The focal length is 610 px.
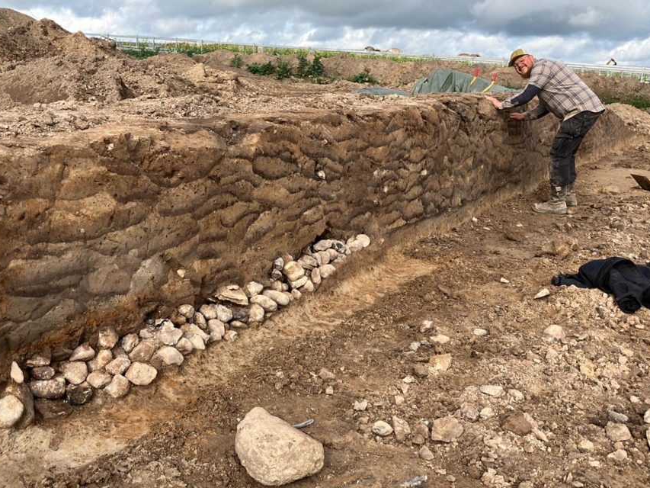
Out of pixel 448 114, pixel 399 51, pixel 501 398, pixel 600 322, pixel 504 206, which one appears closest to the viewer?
pixel 501 398

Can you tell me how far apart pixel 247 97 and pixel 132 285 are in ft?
8.28

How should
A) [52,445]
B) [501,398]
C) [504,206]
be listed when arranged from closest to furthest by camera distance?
[52,445] → [501,398] → [504,206]

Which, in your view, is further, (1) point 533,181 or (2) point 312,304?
(1) point 533,181

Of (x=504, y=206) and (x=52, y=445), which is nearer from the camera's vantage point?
(x=52, y=445)

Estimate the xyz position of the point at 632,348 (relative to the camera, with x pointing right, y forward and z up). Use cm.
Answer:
(167, 332, -57)

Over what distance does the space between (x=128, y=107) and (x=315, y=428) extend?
2213 mm

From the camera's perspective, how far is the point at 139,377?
2.70 m

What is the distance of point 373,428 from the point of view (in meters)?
2.54

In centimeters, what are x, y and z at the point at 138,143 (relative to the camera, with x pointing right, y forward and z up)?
(-86, 280, 46)

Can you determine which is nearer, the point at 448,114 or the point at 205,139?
the point at 205,139

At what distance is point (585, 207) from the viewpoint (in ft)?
21.2

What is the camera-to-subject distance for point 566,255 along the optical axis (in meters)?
4.80

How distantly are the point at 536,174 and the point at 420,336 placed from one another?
13.8ft

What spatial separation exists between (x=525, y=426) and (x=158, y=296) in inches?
70.8

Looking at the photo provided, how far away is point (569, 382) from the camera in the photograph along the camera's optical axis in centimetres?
294

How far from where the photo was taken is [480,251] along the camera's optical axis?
16.3ft

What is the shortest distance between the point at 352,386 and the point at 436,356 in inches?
20.3

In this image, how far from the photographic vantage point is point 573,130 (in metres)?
6.03

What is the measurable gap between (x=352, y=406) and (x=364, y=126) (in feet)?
7.04

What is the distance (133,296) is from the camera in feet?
9.44

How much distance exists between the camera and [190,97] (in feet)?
13.0

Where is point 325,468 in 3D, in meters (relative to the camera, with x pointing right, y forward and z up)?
(0.00, 2.30, -0.85)
